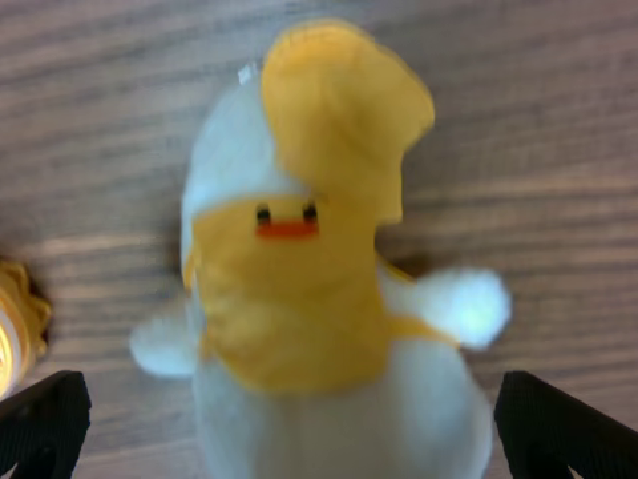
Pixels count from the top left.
Input: What distance separates the point at (213, 55) from the camera?
Output: approximately 124 millimetres
Input: Let me know the depth of the point at (598, 434).
Output: approximately 68 millimetres
Input: Where along the depth axis is the point at (43, 240), counting from the camera?
Output: approximately 137 millimetres
Input: At what distance from the camera does the point at (460, 73) appear?
Output: approximately 131 millimetres
Input: Can you tell how far the point at (73, 312) is from the camera?
Output: approximately 146 millimetres
